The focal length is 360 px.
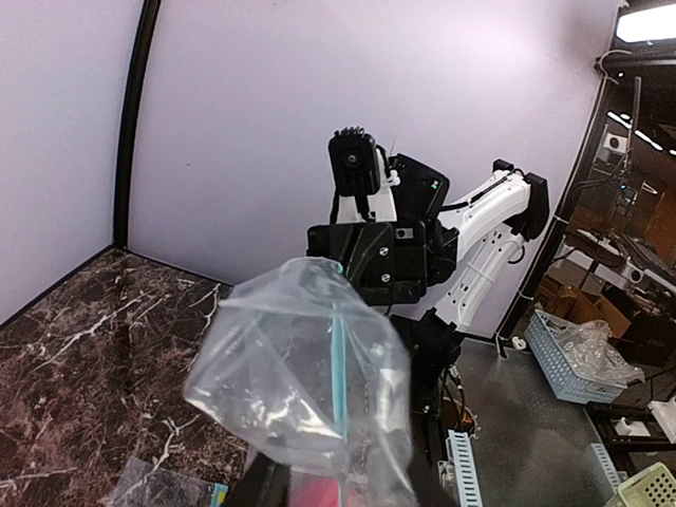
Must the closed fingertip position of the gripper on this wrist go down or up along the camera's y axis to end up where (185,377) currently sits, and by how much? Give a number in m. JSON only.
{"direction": "down", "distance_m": 0.138}

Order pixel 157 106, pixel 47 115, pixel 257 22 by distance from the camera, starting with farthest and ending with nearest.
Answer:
pixel 157 106 → pixel 257 22 → pixel 47 115

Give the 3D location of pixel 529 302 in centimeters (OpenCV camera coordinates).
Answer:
(48.8, 11.5, 78.5)

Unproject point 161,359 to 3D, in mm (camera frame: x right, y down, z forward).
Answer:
(-275, 171, 534)

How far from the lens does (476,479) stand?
1.520ft

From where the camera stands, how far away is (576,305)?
273.5 centimetres

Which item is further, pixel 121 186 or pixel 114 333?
pixel 121 186

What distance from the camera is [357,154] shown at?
10.80 inches

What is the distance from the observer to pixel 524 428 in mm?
586

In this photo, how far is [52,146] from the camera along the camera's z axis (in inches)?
20.19

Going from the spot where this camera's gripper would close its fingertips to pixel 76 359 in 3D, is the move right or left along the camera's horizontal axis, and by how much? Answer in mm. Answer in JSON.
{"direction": "left", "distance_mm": 404}

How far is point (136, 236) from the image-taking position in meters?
0.85

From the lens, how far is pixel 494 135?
2.185 ft

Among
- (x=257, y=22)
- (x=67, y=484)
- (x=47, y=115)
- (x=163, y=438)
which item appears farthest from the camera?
(x=257, y=22)

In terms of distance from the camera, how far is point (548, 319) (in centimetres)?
85.3

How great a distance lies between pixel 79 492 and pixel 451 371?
2.195 ft

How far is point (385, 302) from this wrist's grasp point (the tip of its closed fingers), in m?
0.19

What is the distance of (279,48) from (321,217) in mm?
371

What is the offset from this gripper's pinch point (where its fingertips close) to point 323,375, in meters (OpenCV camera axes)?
(-0.004, -0.022, 0.001)

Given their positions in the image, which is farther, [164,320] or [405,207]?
[164,320]

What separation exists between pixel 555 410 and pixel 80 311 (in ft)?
3.27

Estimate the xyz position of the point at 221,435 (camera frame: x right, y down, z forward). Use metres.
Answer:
(-0.150, 0.251, 0.447)

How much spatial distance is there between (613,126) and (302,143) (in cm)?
69.1

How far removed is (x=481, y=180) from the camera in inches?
27.78

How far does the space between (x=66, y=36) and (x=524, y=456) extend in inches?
43.64

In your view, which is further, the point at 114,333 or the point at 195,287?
the point at 195,287

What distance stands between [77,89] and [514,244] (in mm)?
839
